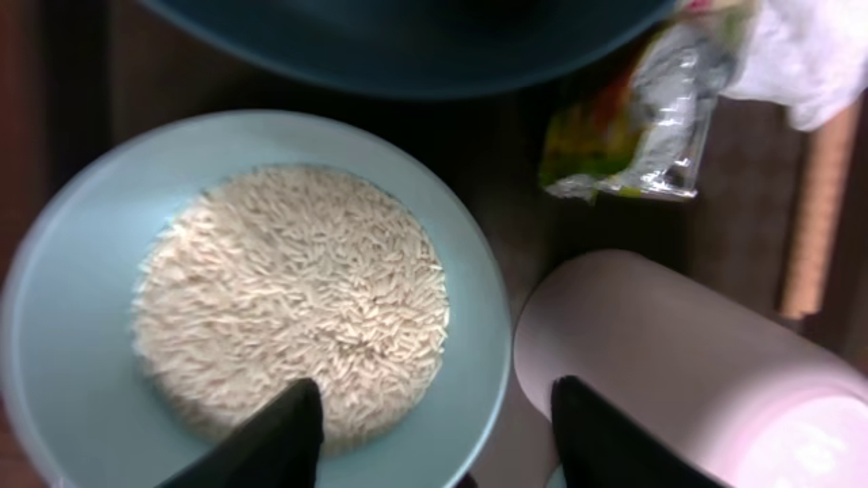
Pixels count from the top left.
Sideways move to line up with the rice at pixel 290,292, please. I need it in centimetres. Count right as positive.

-4.5

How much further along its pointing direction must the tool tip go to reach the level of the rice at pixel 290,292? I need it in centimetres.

4.7

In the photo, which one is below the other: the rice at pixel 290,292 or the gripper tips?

the gripper tips

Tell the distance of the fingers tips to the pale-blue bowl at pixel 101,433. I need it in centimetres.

9.4

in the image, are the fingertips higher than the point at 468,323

no

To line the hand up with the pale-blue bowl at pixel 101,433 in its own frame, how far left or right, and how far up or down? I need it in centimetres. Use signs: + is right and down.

-9.0, 2.5

